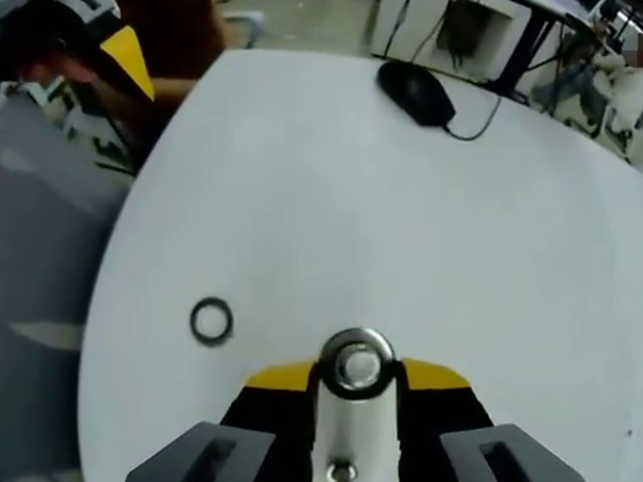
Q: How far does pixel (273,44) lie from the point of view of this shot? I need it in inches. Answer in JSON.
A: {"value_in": 71.1}
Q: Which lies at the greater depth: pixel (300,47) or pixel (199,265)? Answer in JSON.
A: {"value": "pixel (300,47)"}
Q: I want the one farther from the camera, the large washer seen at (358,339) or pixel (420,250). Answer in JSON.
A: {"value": "pixel (420,250)"}
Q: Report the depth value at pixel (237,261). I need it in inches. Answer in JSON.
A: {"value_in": 8.1}
